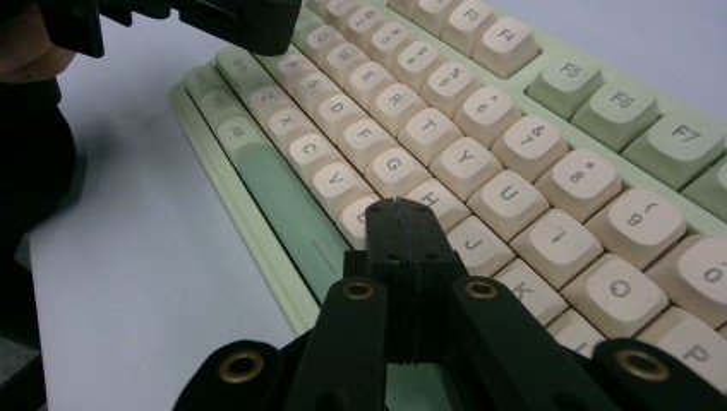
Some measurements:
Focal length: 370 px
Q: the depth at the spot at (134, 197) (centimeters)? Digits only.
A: 19
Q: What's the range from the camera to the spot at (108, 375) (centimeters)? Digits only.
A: 14
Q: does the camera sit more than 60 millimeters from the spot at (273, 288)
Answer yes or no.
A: Yes
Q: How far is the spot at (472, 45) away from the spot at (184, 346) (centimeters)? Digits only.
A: 16
